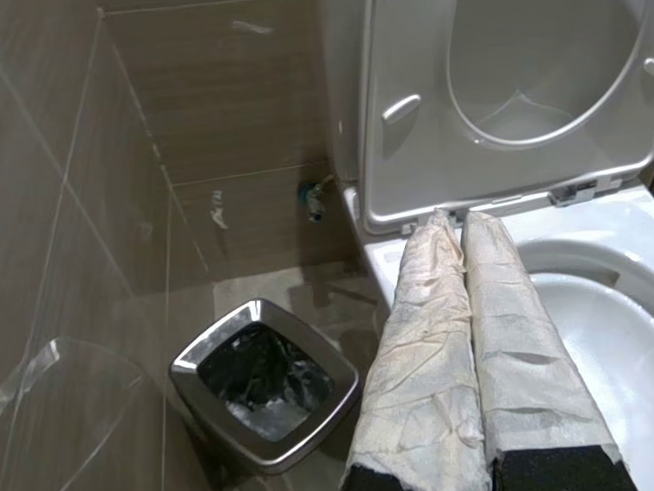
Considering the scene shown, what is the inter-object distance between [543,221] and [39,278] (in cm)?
54.2

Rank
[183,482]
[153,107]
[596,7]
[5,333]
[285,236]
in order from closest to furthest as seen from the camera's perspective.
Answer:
[5,333] → [596,7] → [183,482] → [153,107] → [285,236]

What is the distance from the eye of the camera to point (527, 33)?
1.761 ft

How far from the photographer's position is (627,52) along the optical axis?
56.4 cm

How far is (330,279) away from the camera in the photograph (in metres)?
1.183

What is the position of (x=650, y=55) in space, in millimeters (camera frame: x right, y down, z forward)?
(354, -209, 572)

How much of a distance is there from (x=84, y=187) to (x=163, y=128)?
34.2cm

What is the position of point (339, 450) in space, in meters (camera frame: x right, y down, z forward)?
(0.019, 0.271, 0.734)

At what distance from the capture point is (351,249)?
1.192 meters

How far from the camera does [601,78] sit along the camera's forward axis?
0.585 m

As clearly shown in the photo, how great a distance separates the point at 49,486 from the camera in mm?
421

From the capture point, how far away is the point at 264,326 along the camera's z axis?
77.6 centimetres

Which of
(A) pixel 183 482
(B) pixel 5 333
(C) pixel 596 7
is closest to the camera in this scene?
(B) pixel 5 333

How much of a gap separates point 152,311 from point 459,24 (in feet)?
1.671

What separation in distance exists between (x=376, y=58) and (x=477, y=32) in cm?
10.2

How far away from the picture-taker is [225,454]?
27.34 inches

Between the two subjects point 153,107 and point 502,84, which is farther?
point 153,107

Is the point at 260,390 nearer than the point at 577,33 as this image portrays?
No

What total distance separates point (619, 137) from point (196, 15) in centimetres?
58.5

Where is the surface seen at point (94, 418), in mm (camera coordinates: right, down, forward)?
(-202, 153, 519)

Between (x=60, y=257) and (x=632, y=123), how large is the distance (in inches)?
24.60

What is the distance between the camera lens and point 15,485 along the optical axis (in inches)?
15.11

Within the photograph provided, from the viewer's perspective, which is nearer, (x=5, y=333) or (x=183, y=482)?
(x=5, y=333)
